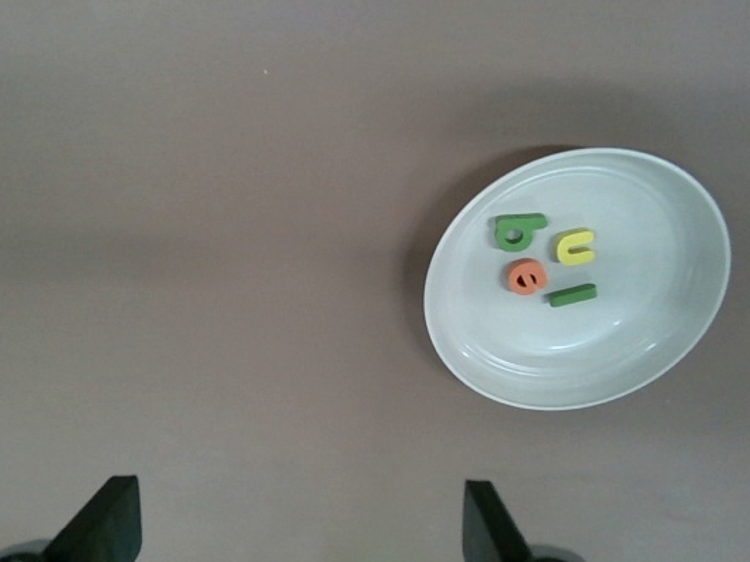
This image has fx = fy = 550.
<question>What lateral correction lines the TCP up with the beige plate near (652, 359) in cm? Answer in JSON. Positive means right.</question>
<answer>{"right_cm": 24}</answer>
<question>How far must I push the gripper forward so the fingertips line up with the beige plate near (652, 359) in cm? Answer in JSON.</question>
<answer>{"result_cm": 23}</answer>
